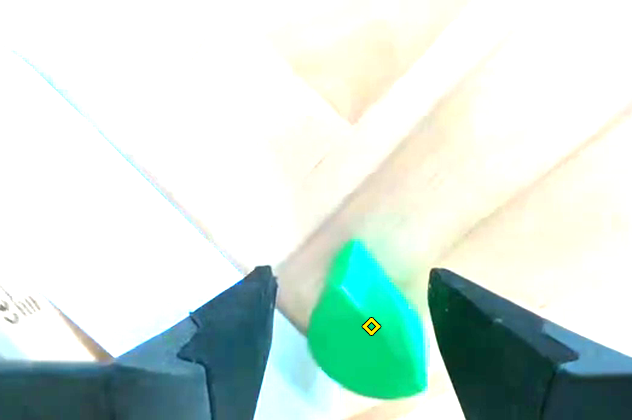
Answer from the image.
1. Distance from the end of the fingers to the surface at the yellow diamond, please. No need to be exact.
0.01 metres
